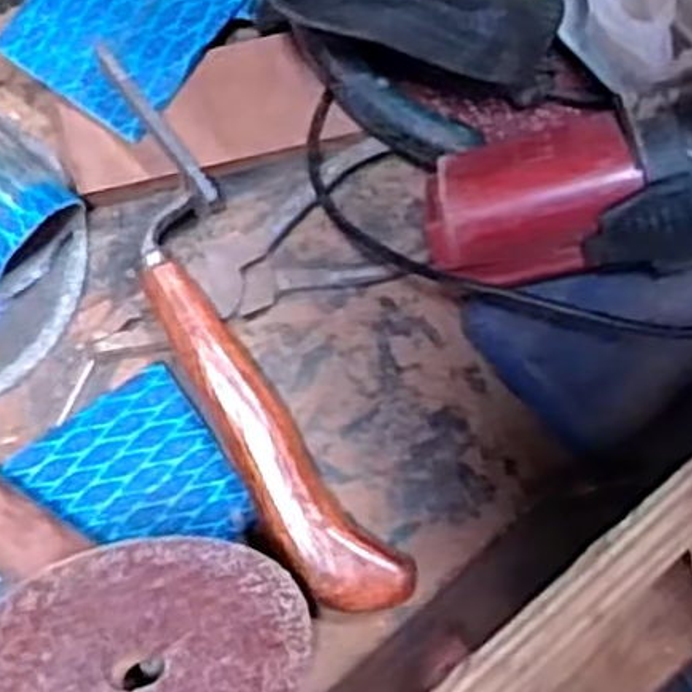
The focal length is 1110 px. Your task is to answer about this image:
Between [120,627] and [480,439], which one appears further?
[480,439]

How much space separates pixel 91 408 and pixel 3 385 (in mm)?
30

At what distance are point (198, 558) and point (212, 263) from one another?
4.00 inches

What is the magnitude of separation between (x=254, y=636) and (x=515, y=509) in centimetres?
9.1

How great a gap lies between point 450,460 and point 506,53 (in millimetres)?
123

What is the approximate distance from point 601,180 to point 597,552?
9.7cm

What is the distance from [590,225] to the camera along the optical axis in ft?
0.96

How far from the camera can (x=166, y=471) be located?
1.105ft

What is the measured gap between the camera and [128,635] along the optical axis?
0.29 m

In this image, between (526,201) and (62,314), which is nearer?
(526,201)

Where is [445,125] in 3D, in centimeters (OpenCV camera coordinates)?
(2.9, -6.5, 32.9)

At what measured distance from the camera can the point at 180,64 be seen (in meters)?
0.35

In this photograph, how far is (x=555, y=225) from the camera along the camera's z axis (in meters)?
0.29

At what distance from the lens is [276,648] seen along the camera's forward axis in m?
0.31

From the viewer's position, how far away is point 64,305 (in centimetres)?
34.8

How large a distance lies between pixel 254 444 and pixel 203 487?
0.96 inches

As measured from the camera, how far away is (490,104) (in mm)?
353

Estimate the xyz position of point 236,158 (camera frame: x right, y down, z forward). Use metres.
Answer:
(-0.035, -0.059, 0.347)

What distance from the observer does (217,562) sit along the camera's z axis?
287 mm

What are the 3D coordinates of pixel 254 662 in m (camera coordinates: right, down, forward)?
(-0.026, 0.088, 0.312)
